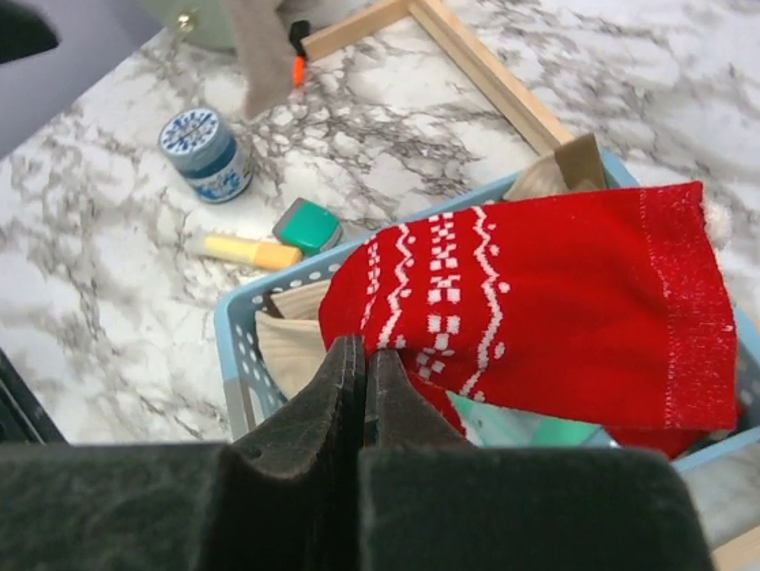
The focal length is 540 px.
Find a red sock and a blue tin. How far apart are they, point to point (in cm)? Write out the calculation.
Red sock: pixel (574, 307), depth ≈ 14.1 cm
Blue tin: pixel (196, 139), depth ≈ 48.4 cm
Difference across the image ≈ 26.2 cm
Depth difference = 48.4 − 14.1 = 34.3 cm
Total distance = √(difference across the image² + depth difference²) = √(26.2² + 34.3²) = 43.2 cm
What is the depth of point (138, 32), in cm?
74.3
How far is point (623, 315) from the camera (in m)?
0.142
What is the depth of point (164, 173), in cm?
57.8
